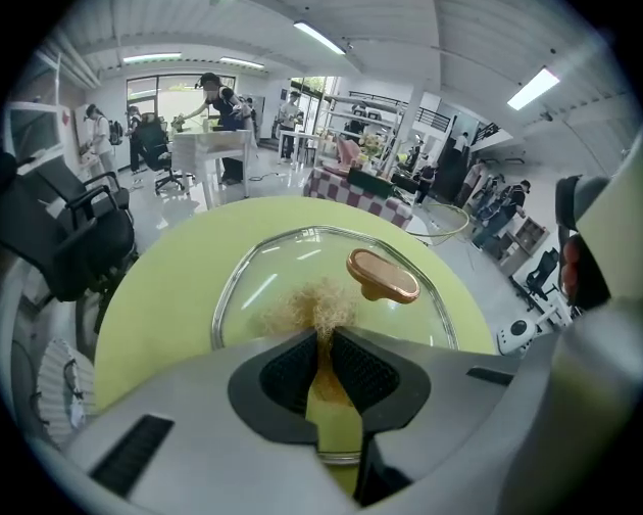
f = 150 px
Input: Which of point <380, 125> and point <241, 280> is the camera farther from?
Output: Point <380, 125>.
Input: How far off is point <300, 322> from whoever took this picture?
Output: 10.9 cm.
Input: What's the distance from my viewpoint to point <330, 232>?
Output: 27.8 cm.
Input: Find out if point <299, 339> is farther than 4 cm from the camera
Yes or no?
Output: Yes.
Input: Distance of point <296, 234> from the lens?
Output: 25.0 cm.
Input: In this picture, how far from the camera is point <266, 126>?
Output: 385.3 cm.
